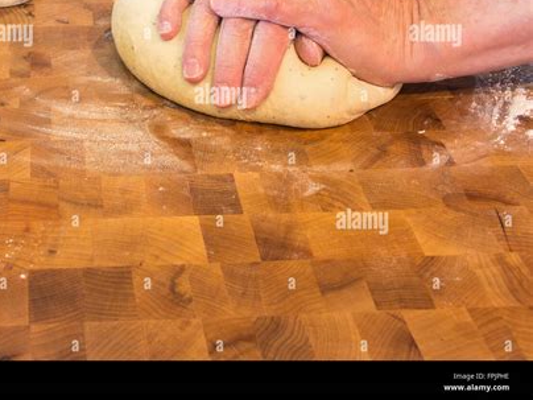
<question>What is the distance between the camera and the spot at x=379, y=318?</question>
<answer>92.8 cm</answer>
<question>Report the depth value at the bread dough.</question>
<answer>108.5 cm</answer>
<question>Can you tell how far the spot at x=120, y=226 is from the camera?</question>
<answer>99.0 cm</answer>
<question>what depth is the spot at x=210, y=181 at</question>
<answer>103.5 cm</answer>
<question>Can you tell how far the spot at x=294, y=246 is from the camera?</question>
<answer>98.0 cm</answer>
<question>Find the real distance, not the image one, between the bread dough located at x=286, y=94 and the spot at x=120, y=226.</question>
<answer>17.7 cm</answer>
